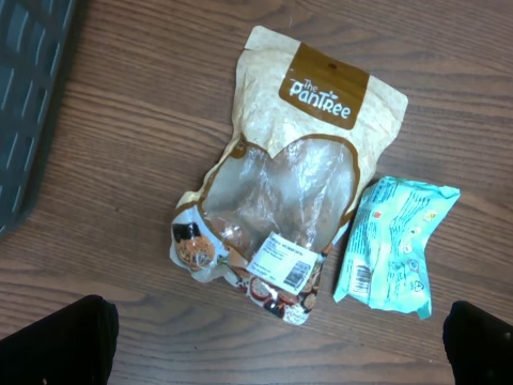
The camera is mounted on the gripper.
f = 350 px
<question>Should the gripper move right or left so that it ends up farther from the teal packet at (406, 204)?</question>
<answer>Left</answer>
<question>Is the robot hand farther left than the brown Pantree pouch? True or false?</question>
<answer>False</answer>
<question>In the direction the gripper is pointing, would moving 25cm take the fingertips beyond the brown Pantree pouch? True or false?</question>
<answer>True</answer>
